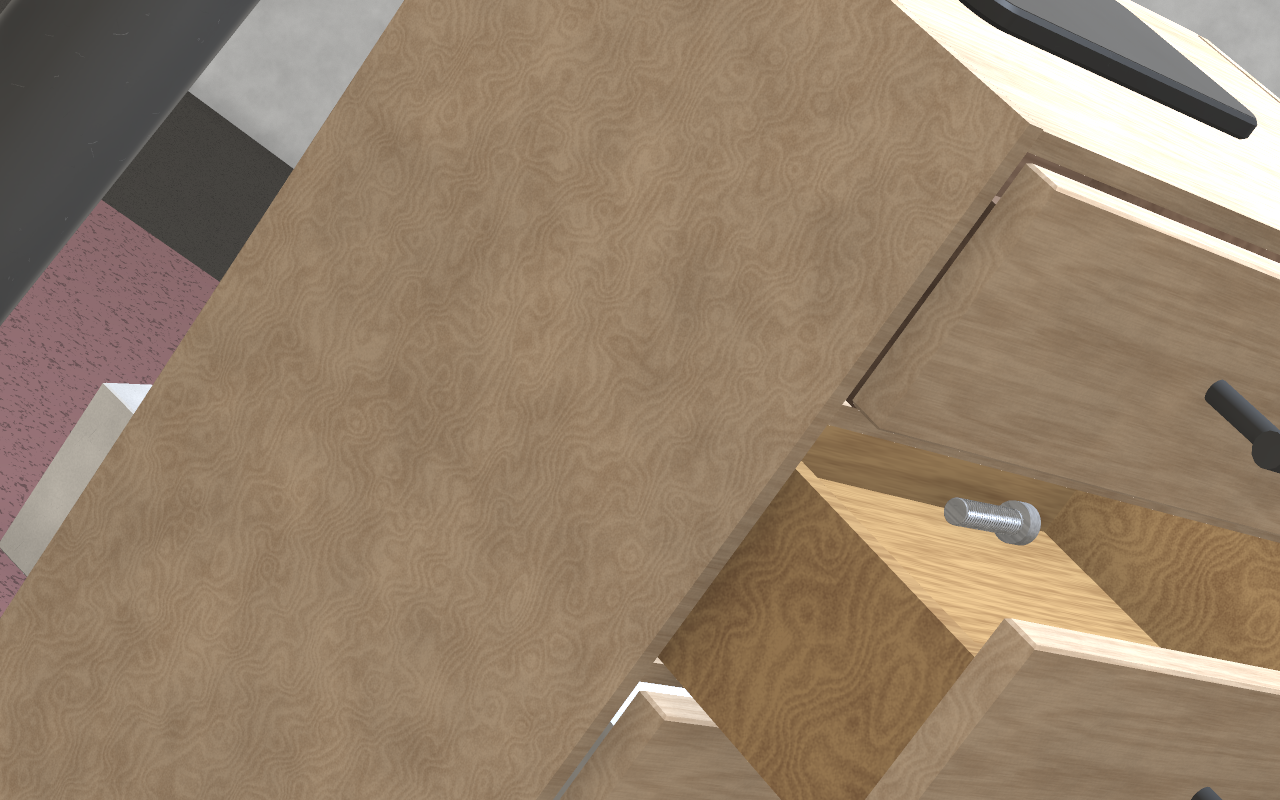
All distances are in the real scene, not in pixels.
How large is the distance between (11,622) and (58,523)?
0.298 meters

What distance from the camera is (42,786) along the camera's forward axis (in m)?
1.001

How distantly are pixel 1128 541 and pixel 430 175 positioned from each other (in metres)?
0.357

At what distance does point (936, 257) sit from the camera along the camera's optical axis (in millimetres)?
827

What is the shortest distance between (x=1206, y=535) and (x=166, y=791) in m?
0.399

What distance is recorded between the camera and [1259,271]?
2.961ft

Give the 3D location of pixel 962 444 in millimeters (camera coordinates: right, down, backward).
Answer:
(86, 12, -869)

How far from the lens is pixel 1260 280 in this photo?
0.906 meters

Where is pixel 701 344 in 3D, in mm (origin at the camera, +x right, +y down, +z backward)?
(16, -15, -868)

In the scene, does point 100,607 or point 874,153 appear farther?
point 100,607

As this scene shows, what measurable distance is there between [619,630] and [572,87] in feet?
0.508

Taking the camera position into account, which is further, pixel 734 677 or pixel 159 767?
pixel 159 767

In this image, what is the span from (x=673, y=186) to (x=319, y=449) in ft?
0.467

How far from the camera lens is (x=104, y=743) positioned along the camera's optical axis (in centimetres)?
98.7

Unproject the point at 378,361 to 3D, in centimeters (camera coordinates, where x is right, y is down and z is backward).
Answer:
(-7.6, -1.1, -94.1)

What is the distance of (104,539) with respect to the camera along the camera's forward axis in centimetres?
100.1

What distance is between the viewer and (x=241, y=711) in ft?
3.127

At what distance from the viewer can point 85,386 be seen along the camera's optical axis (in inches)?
59.89

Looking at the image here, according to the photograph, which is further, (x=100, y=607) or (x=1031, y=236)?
(x=100, y=607)

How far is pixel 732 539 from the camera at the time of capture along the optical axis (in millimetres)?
855

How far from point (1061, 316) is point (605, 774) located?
0.568ft
